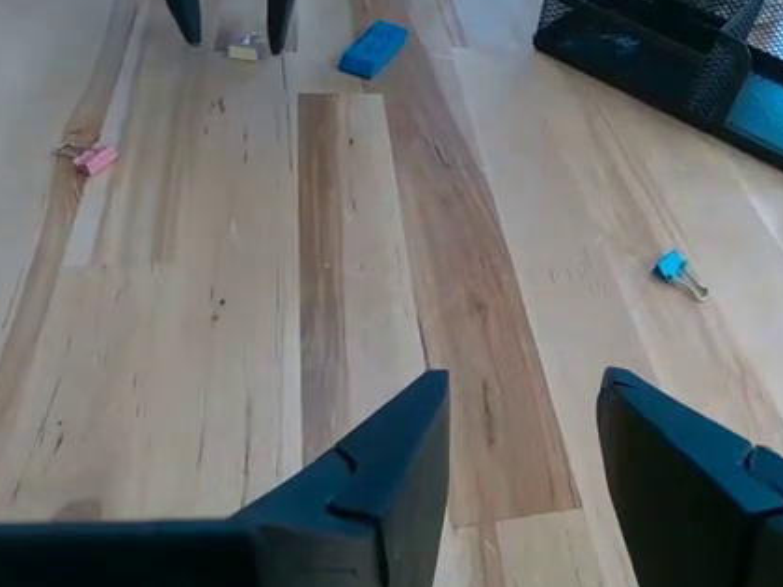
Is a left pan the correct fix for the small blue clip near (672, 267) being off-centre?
no

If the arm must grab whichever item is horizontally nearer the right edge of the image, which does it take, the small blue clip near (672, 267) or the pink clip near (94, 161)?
the small blue clip

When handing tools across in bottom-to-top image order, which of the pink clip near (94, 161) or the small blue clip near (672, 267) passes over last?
the pink clip

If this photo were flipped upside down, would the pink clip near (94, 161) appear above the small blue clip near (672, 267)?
no

